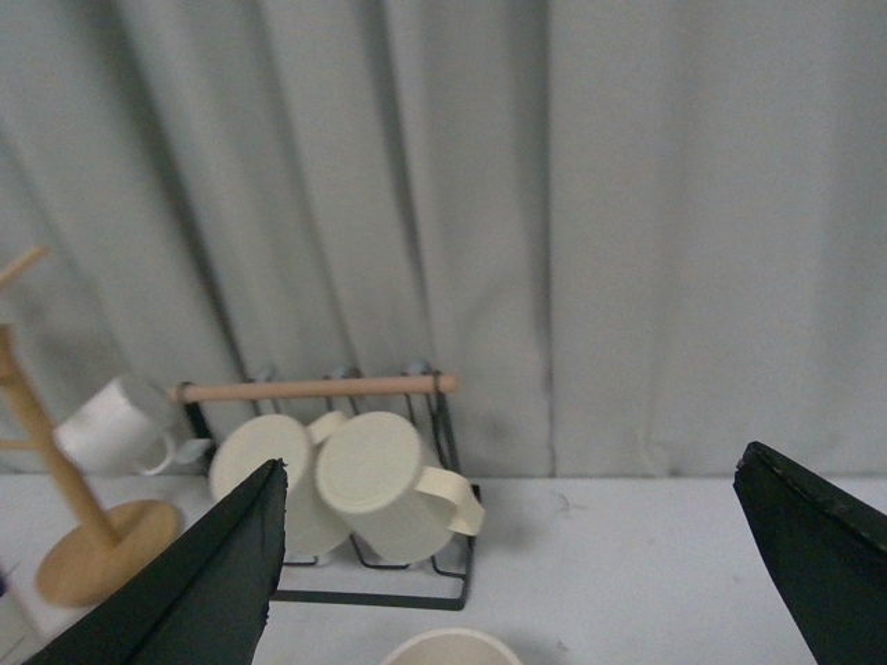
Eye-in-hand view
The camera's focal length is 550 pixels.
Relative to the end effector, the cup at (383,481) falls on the left.
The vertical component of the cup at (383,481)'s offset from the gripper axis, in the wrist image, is 183 mm down.
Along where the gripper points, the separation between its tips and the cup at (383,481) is 181 mm.
